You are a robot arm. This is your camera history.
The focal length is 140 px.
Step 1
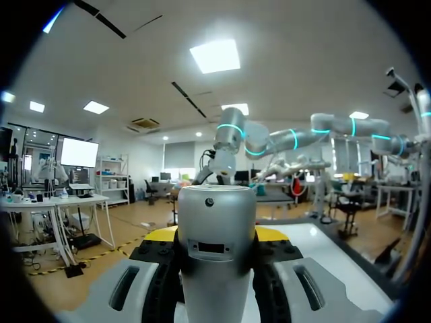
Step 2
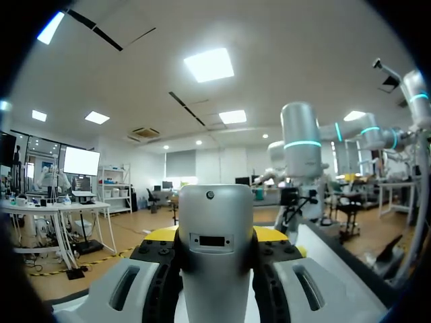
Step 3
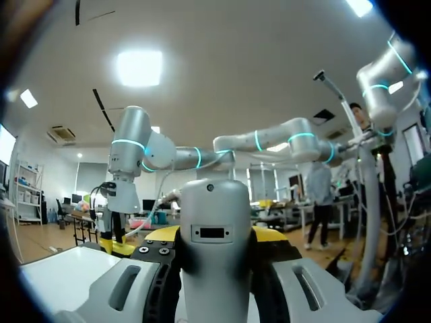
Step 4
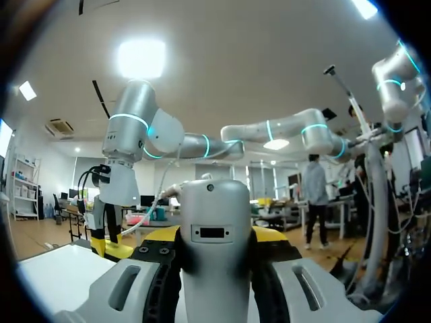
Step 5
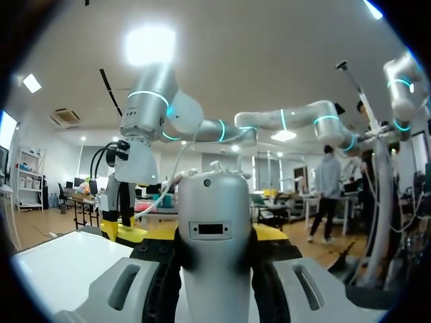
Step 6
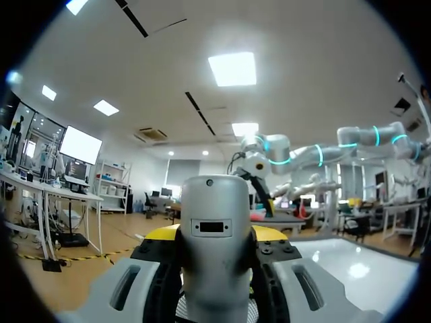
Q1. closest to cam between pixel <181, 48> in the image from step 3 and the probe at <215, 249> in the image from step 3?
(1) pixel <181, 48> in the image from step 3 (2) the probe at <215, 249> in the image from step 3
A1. (2) the probe at <215, 249> in the image from step 3

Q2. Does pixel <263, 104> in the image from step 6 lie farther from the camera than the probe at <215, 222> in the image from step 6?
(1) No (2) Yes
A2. (2) Yes

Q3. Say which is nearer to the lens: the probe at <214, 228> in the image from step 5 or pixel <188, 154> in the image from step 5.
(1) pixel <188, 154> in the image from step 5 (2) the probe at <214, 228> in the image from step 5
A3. (2) the probe at <214, 228> in the image from step 5

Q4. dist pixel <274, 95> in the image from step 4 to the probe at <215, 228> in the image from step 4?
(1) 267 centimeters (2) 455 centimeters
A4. (1) 267 centimeters

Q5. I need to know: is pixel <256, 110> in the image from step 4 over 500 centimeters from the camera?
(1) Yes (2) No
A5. (2) No

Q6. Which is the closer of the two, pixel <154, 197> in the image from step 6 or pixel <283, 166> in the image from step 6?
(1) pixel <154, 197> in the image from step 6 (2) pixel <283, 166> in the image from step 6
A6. (2) pixel <283, 166> in the image from step 6

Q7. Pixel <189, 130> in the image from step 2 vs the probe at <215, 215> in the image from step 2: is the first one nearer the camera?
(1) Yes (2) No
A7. (2) No

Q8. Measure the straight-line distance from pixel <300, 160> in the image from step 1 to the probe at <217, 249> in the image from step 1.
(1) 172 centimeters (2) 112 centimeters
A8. (1) 172 centimeters

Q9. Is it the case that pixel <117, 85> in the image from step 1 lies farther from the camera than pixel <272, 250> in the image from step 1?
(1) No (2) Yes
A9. (2) Yes

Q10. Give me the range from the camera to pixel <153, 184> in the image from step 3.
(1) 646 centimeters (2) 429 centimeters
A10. (2) 429 centimeters

